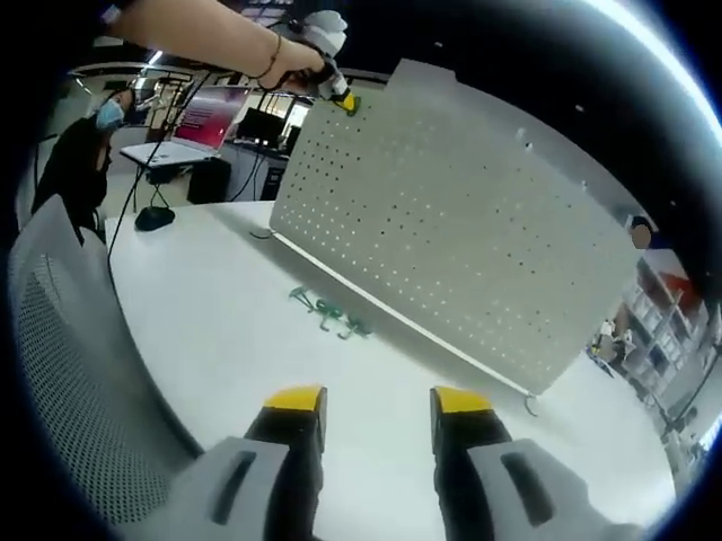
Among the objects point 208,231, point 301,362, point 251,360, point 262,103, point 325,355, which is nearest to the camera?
point 251,360

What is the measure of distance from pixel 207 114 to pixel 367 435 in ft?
3.107

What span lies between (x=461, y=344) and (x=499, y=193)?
27.3 cm

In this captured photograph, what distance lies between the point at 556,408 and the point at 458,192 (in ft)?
1.700

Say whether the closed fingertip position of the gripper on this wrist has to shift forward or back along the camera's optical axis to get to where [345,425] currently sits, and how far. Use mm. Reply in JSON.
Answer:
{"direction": "forward", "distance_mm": 86}

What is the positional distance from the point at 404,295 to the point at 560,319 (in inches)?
11.64

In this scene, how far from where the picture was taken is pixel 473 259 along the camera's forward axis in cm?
36.6

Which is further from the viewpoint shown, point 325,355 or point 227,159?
point 227,159

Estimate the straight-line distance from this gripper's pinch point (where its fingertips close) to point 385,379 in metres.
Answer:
0.189

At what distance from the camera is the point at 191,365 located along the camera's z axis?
181mm

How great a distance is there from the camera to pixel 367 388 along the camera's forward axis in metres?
0.273

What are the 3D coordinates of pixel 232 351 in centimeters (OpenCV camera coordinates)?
(-16.3, 8.5, 22.8)

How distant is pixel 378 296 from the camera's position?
451mm

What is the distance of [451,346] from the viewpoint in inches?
16.51

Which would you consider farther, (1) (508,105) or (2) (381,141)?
(1) (508,105)

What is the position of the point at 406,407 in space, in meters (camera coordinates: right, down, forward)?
(0.039, 0.165, 0.267)

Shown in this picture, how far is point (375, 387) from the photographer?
27.8 centimetres

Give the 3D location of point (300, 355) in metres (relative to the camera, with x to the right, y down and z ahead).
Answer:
(-0.092, 0.097, 0.273)

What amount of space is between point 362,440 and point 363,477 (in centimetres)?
4.4

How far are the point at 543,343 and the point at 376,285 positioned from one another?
0.338m

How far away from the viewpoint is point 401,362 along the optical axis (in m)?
0.340

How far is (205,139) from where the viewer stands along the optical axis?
1.693 feet

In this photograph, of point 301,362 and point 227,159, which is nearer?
point 301,362

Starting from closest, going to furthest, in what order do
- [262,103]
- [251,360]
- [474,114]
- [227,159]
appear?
1. [251,360]
2. [227,159]
3. [474,114]
4. [262,103]

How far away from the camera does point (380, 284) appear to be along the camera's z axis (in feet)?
1.454

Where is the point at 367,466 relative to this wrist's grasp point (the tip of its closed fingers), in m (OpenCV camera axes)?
(-0.019, 0.129, 0.051)

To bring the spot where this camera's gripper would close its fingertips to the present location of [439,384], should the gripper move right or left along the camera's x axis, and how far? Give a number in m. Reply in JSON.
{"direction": "right", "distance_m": 0.086}
